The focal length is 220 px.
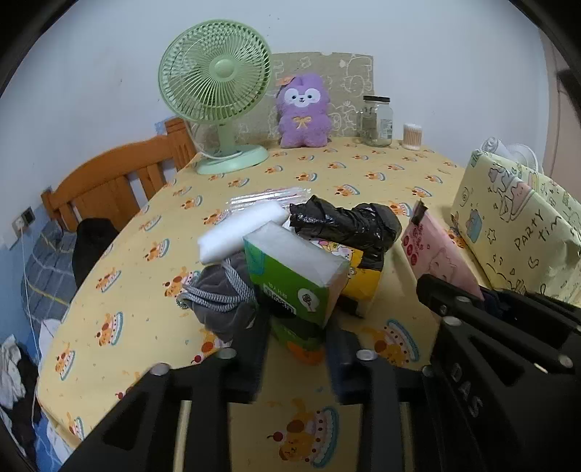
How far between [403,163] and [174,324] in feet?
1.573

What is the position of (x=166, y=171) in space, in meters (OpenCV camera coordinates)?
(-0.426, -0.279, 0.629)

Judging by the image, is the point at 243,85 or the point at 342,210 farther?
the point at 243,85

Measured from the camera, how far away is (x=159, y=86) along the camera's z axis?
24.4 cm

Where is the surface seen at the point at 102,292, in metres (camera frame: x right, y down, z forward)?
(-0.216, 0.044, 0.184)

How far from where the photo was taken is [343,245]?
175 mm

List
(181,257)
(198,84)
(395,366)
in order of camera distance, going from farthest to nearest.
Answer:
(198,84) → (181,257) → (395,366)

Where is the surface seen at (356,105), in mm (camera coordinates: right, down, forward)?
(188, -441, 539)

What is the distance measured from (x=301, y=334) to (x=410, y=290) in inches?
4.14

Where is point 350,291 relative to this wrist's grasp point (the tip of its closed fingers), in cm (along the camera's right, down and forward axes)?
(3.8, -1.0, 1.0)

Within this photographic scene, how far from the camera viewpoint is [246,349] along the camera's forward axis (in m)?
0.083

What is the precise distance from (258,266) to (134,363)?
0.433ft

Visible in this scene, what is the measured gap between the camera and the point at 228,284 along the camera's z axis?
5.19 inches

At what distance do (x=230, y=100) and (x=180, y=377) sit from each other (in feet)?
1.362

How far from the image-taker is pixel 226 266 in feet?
0.472

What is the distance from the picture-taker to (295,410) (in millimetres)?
104

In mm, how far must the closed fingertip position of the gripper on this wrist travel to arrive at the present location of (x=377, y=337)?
61

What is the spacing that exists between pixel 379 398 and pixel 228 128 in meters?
0.516

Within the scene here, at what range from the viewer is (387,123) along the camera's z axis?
47.1 cm

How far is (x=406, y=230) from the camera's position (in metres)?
0.162

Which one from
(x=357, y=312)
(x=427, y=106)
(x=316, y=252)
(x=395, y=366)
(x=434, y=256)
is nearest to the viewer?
(x=395, y=366)

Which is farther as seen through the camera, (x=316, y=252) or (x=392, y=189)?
(x=392, y=189)

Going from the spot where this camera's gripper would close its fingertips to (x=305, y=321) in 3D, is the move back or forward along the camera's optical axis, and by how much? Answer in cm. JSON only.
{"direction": "back", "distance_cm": 3.0}

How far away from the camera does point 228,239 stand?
15.0 centimetres

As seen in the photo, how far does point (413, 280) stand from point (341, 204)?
0.471ft

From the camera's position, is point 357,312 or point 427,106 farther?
point 427,106

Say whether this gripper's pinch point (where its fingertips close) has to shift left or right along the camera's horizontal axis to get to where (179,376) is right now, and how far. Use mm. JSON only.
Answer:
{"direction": "left", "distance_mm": 41}
